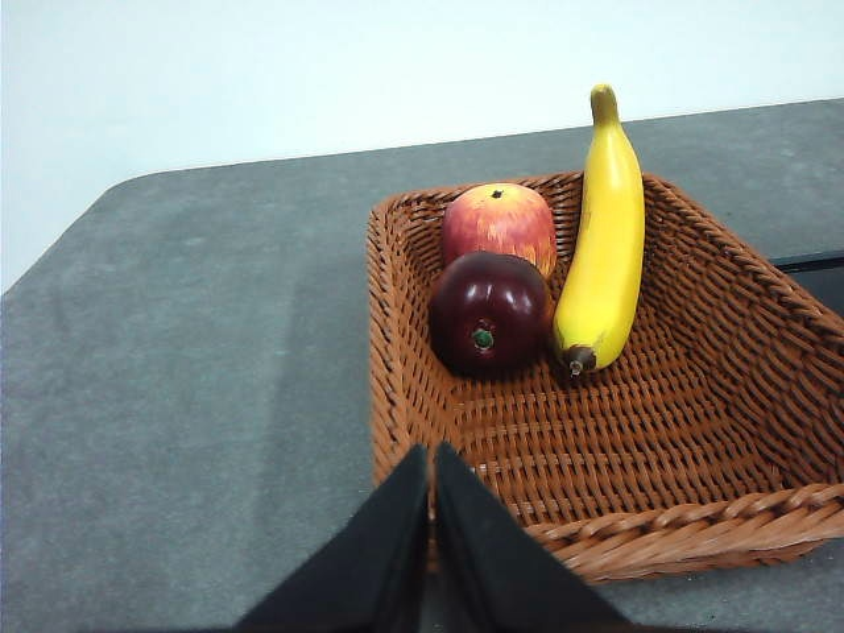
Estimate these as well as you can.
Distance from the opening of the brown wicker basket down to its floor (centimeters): 5
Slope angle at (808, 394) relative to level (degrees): 65
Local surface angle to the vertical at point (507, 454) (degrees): 89
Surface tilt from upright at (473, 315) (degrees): 22
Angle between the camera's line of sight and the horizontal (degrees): 33
